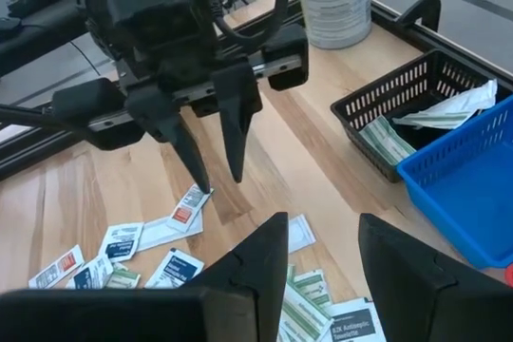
which one's farther from the fingertips, the blue bin at 502,180 or the white packet at 122,236?
Answer: white packet
For a robot that picked up the white packet at 122,236, which way would it carry it to reach the black bin at 434,76, left or right in the frame?
Answer: right
Measured against the blue bin at 502,180, does the green-and-white packet at 310,283 sit left or right in the frame?
Answer: left
